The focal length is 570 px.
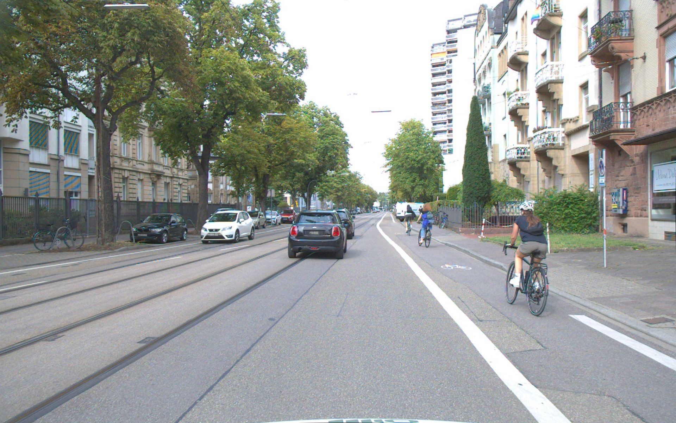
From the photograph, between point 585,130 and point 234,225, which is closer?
point 234,225

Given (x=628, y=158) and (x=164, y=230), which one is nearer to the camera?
(x=628, y=158)

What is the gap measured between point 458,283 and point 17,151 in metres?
31.2

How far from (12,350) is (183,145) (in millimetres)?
29494

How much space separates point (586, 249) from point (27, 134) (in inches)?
1268

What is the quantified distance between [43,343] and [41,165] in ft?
110

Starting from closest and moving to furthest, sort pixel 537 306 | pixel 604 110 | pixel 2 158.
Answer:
pixel 537 306, pixel 604 110, pixel 2 158

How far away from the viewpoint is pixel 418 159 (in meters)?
79.0

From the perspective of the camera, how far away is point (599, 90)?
2683 cm

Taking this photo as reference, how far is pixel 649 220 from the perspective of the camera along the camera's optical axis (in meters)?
21.8

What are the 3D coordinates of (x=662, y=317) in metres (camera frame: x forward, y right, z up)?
(8.22, 4.60, -1.51)

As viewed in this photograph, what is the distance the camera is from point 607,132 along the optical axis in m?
23.6

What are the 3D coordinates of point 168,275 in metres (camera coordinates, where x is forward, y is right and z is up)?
(12.87, -3.97, -1.44)

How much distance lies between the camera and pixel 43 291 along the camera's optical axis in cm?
1059

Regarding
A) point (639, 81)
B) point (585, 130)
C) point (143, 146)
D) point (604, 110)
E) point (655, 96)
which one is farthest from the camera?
point (143, 146)

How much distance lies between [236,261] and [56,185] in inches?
1053

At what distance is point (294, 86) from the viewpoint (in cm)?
3698

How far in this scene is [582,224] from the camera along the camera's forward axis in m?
26.3

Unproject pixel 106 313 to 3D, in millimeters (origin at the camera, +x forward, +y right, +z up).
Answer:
(8205, -3426, -1453)

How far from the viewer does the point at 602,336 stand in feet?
23.9

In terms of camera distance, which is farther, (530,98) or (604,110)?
(530,98)

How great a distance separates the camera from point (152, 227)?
92.0 ft

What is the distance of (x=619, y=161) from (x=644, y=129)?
2.65 metres
